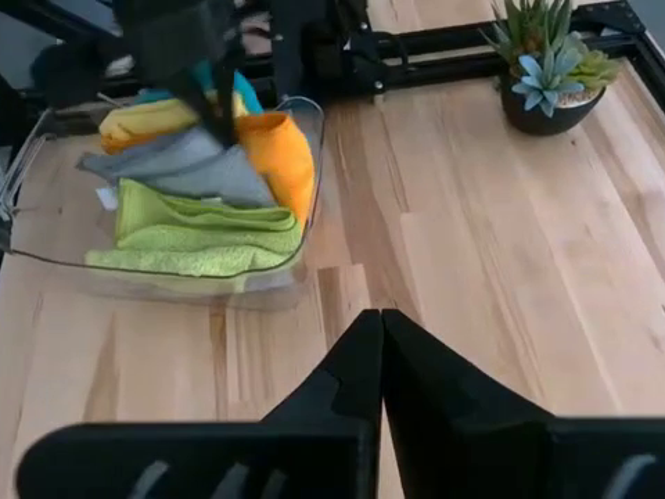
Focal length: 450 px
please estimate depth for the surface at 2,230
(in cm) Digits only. 47.4
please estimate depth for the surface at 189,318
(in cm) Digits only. 41.2
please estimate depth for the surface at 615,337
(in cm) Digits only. 37.7
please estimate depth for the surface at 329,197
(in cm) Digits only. 46.6
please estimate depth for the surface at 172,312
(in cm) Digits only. 41.6
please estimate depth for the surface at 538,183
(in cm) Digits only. 45.7
